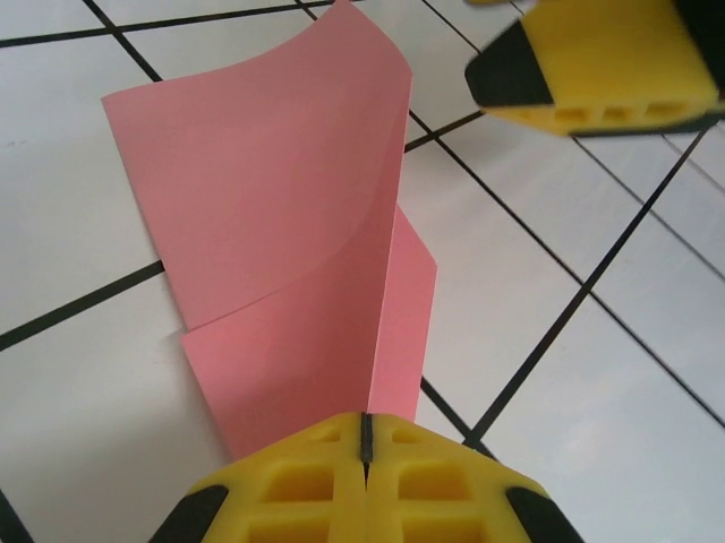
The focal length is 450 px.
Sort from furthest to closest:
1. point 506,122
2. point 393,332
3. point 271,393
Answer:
point 506,122, point 393,332, point 271,393

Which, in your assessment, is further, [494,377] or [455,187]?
[455,187]

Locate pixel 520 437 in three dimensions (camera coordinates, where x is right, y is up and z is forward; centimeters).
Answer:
(5.3, -5.4, 14.7)

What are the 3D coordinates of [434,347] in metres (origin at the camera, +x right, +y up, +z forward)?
(0.025, -0.025, 0.153)

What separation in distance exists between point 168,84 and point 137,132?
2.9 centimetres

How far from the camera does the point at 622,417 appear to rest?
0.17m

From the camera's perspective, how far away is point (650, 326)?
0.667ft

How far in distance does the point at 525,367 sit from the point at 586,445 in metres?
0.03

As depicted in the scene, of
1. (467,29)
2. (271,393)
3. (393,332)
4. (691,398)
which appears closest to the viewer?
(271,393)

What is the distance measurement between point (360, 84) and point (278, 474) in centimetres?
18.8

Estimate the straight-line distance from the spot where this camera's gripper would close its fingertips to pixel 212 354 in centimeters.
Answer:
5.3

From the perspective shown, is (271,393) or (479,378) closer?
(271,393)

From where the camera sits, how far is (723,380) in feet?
0.66

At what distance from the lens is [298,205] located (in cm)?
16.1

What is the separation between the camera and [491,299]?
174 mm

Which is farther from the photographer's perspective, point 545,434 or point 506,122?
point 506,122

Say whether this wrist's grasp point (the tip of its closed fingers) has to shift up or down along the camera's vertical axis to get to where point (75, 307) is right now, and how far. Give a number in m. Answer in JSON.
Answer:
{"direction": "up", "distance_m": 0.025}

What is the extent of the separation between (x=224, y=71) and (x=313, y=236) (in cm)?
8.6

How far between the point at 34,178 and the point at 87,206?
0.055 feet

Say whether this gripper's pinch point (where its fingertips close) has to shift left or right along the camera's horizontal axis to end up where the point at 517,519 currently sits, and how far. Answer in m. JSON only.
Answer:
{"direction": "right", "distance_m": 0.019}

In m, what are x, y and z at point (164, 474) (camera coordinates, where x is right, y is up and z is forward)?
(-0.046, -0.047, 0.105)

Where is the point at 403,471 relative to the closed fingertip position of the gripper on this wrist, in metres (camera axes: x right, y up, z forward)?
(0.005, 0.003, -0.023)

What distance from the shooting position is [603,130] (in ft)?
0.46

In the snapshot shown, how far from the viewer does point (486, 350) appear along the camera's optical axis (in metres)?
0.16

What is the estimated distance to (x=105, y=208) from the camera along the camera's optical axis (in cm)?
13.4

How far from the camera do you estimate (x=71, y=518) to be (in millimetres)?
95

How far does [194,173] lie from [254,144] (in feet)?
0.09
